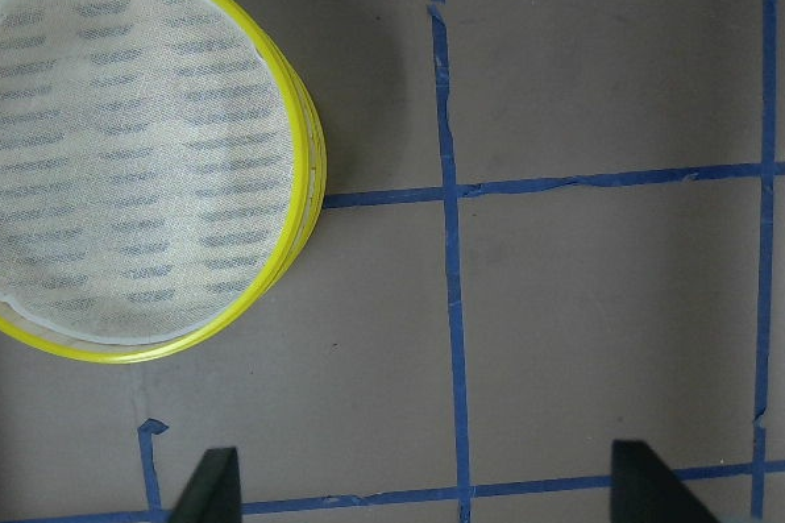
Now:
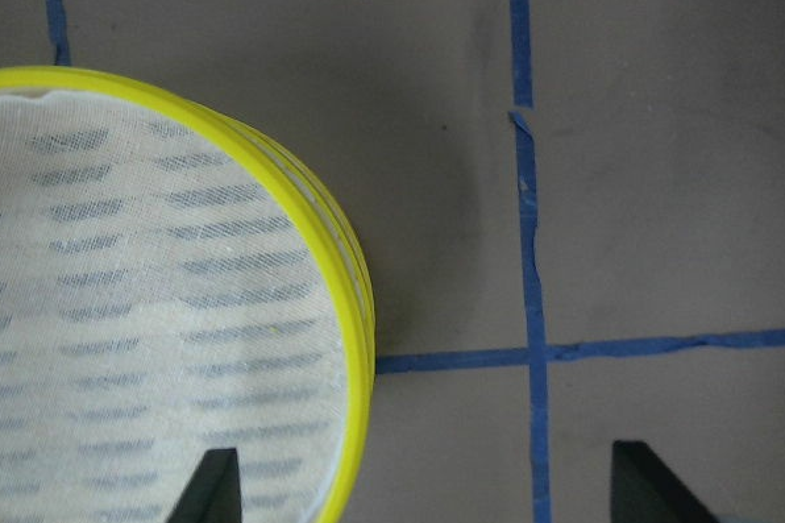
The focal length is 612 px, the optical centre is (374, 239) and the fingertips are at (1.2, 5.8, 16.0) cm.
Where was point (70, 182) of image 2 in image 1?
[104, 36]
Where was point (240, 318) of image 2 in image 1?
[224, 131]
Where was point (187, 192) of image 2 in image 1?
[186, 43]
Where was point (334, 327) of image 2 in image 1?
[288, 136]
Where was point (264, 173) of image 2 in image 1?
[244, 22]
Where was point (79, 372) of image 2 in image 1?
[113, 171]
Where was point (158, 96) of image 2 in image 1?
out of view
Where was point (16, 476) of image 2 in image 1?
[69, 246]
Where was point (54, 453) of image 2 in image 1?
[95, 229]
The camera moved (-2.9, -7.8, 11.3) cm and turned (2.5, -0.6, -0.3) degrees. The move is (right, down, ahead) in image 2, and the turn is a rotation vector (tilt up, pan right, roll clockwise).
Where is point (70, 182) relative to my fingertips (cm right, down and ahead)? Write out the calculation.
In image 1: (104, 36)
Lens distortion: small
With the camera's turn undone = (104, 36) rotated by (-2.5, 0.6, 0.3) degrees = (116, 65)
Disparity in y = 65 - 182 = -117 px
Pixels from centre = 65 - 239 = -174 px
Depth = (focal length × move down - pixels from centre × move ahead) / disparity = (612 × (-7.8) - (-174) × 11.3) / (-117) = (-4773.6 - (-1966.2)) / (-117) = -2807.4 / (-117) = 24.0 cm
Right of the camera = (x - centre x) × depth / focal length = (70 - 374) × 24.0 / 612 = -11.9 cm
Down from the camera = (y - centre y) × depth / focal length = (182 - 239) × 24.0 / 612 = -2.2 cm
Offset = (right, down, depth) - fingertips = (-11.9, -2.2, 24.0) - (1.2, 5.8, 16.0) = (-13.1, -8.0, 8.0) cm
Between the fingers? no
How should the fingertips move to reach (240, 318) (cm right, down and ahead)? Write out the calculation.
In image 1: (224, 131)
Lens distortion: small
With the camera's turn undone = (224, 131) rotated by (-2.5, 0.6, 0.3) degrees = (232, 158)
Disparity in y = 158 - 318 = -160 px
Pixels from centre = 158 - 239 = -81 px
Depth = (focal length × move down - pixels from centre × move ahead) / disparity = (612 × (-7.8) - (-81) × 11.3) / (-160) = (-4773.6 - (-915.3)) / (-160) = -3858.3 / (-160) = 24.1 cm
Right of the camera = (x - centre x) × depth / focal length = (240 - 374) × 24.1 / 612 = -5.3 cm
Down from the camera = (y - centre y) × depth / focal length = (318 - 239) × 24.1 / 612 = 3.1 cm
Offset = (right, down, depth) - fingertips = (-5.3, 3.1, 24.1) - (1.2, 5.8, 16.0) = (-6.5, -2.7, 8.1) cm
Between the fingers? no
